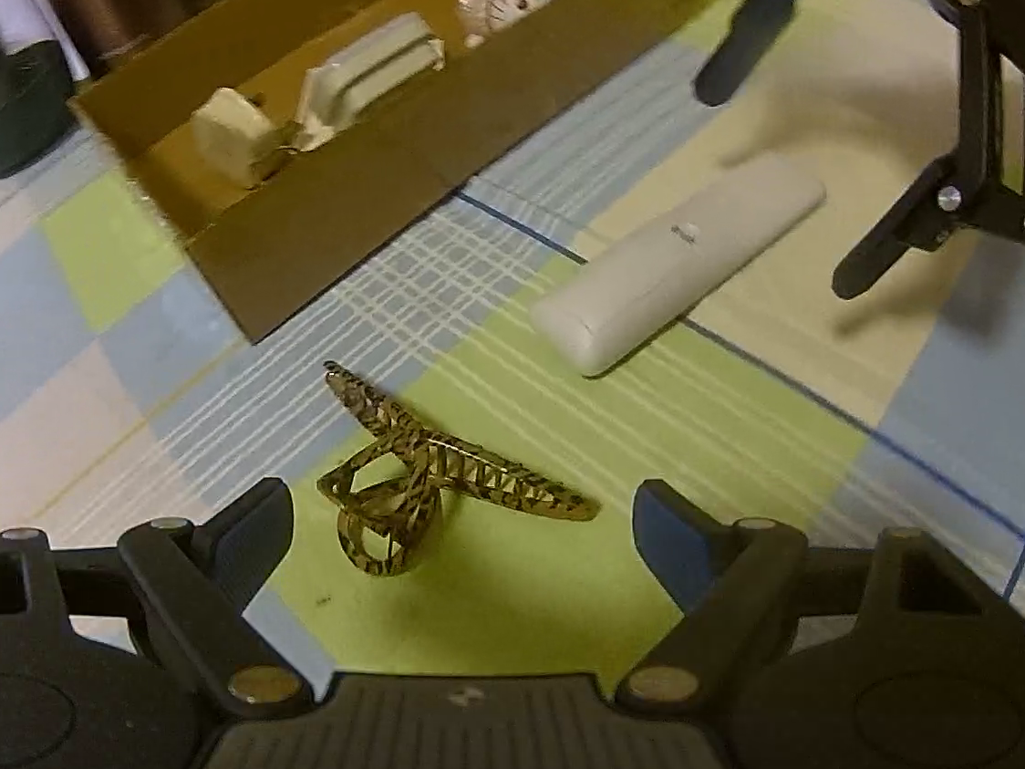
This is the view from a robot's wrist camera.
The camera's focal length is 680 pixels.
Q: Please report the distance between the lens and the cardboard box at (x=278, y=244). A rough figure will do.
A: 26 cm
Q: How much is the width of the remote at (x=627, y=294)? A rough figure will do.
A: 4 cm
Q: camera to the remote at (x=627, y=294) distance pls
A rough figure will do.
A: 24 cm
